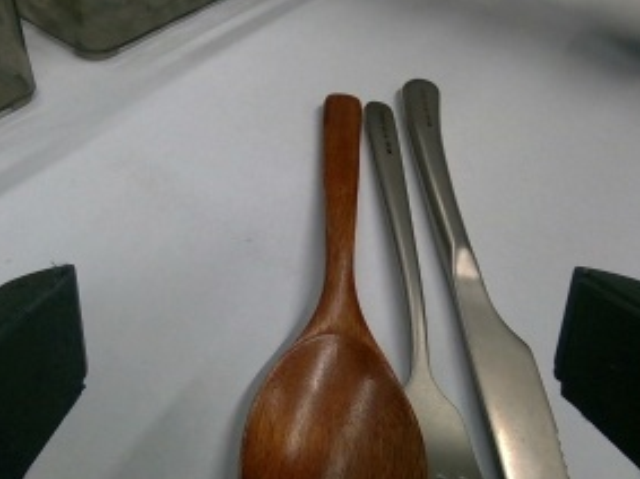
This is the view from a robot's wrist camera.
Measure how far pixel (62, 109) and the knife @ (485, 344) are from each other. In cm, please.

17.0 centimeters

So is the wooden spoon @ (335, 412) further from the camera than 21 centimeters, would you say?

no

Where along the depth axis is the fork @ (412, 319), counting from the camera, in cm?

15.1 centimeters

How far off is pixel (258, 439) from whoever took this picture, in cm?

10.9 centimeters

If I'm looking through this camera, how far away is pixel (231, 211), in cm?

16.7 centimeters

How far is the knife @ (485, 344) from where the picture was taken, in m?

0.150 meters

